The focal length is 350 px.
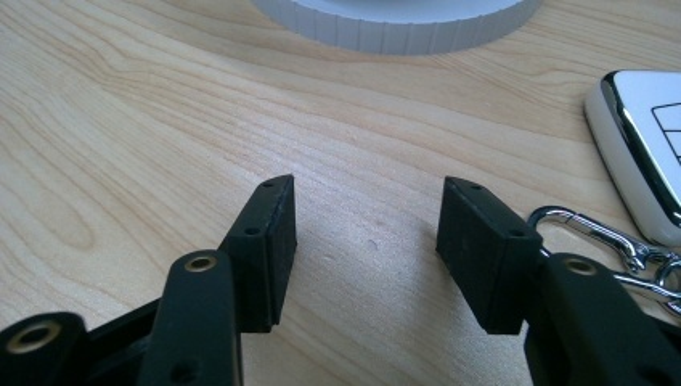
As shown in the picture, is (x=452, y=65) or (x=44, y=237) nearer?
(x=44, y=237)

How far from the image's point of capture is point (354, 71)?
0.147 meters

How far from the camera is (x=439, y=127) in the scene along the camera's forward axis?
132 mm

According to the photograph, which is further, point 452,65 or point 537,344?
point 452,65

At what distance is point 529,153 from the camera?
126 mm

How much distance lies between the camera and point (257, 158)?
0.125 meters

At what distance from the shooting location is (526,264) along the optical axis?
67 mm

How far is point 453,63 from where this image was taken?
0.150 meters

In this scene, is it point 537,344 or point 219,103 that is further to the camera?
point 219,103

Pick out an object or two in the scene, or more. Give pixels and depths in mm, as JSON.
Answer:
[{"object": "fob", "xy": [641, 145], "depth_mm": 110}, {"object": "silver clip", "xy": [595, 234], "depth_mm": 109}]

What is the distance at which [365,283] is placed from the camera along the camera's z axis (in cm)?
10.2

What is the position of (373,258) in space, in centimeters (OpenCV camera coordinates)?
(1.0, 2.0, 10.6)

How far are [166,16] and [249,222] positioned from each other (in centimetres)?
14.5

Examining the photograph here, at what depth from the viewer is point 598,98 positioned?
0.413ft

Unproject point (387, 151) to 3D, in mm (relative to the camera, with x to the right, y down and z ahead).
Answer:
(17, -15, 126)

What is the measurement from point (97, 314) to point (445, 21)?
15.9 centimetres

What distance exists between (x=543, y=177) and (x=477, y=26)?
7.1 centimetres

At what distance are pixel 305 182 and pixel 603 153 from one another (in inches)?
4.13
